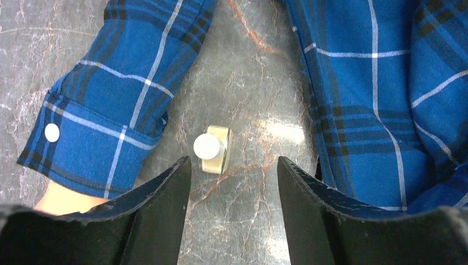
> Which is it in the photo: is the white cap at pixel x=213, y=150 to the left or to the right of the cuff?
right
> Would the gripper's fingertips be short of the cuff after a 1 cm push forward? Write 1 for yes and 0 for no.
1
